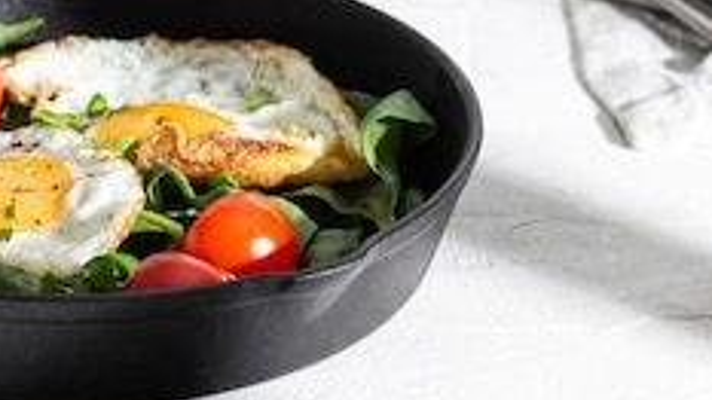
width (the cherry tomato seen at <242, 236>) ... 2.5 centimetres
